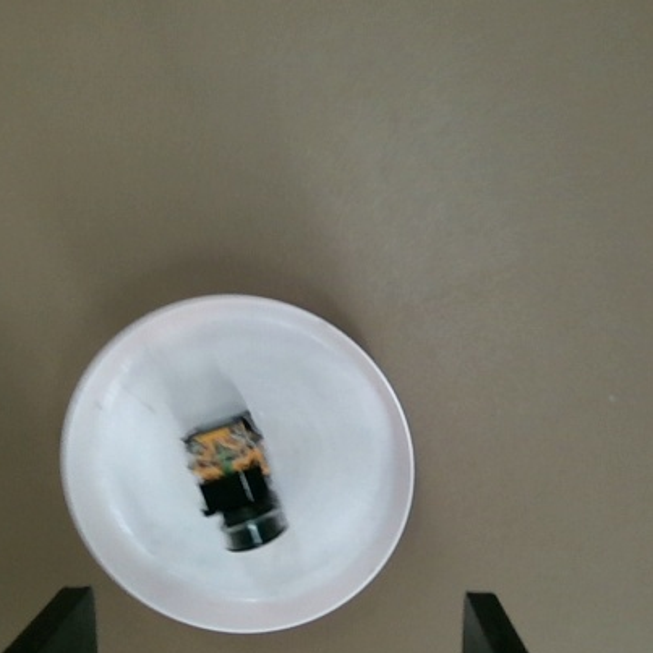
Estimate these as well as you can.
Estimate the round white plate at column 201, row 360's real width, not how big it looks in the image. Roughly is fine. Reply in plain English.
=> The physical width of the round white plate at column 201, row 360 comes out to 19 centimetres.
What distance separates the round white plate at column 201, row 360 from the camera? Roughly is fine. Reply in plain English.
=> The round white plate at column 201, row 360 appears at a camera distance of 33 centimetres.
